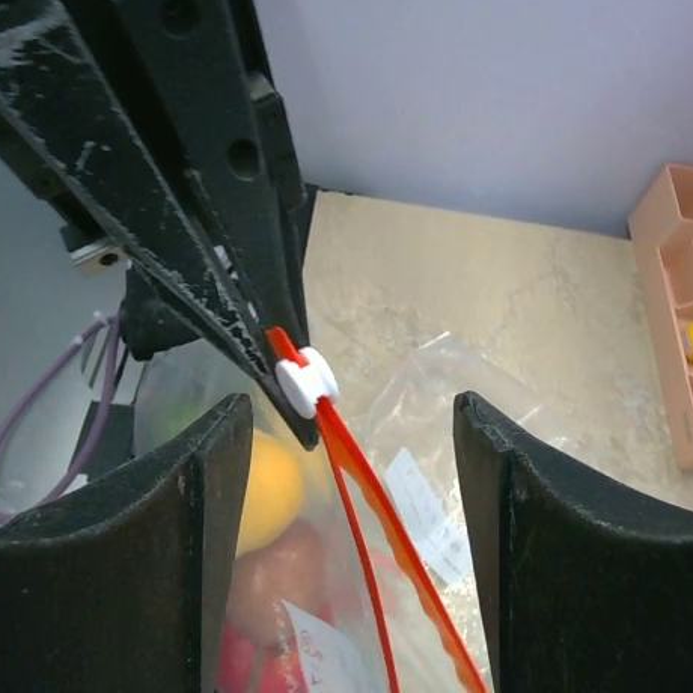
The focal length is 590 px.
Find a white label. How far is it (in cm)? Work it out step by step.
Pixel: (442, 543)
Opposite edges: (388, 465), (465, 577)
Apparent span = √((465 - 388)² + (577 - 465)²) = 136 px
Physical span ≈ 11.0 cm
Distance = focal length × physical span / apparent span = 590 × 11.0 / 136 = 47.7 cm
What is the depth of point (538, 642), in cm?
7.9
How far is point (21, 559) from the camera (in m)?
0.047
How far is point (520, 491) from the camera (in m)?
0.087
